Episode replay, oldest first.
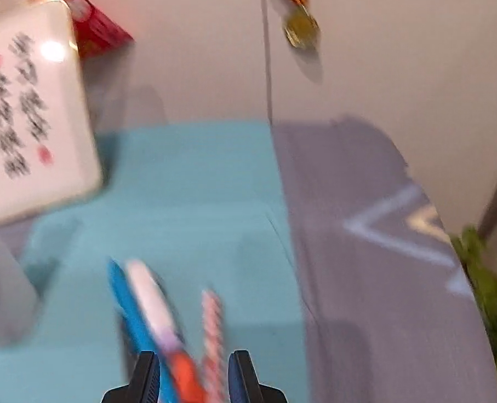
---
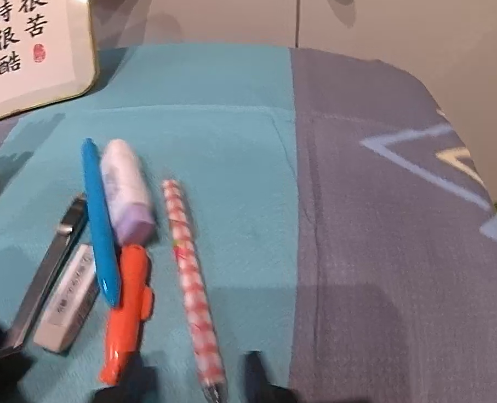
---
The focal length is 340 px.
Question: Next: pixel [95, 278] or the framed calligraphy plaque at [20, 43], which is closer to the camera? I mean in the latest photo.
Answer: pixel [95, 278]

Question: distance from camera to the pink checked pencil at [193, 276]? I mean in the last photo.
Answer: approximately 14.6 cm

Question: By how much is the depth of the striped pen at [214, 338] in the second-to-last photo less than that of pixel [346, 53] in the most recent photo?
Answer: 33.1 cm

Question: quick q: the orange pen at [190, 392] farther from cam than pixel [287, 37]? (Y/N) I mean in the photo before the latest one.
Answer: N

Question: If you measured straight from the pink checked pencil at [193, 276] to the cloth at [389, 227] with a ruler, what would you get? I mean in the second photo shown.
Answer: approximately 11.3 cm

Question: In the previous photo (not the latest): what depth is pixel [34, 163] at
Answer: approximately 30.8 cm

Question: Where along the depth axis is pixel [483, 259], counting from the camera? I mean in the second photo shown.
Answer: approximately 16.9 cm

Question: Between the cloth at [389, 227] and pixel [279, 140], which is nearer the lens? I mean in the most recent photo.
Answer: the cloth at [389, 227]

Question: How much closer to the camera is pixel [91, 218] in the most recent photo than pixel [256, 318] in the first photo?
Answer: 6.5 cm

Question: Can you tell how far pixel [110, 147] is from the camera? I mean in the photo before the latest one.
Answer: approximately 41.9 cm

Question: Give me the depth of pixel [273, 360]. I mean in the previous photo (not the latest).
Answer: approximately 19.5 cm

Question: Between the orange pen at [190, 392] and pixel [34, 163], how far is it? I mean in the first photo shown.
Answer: approximately 28.7 cm

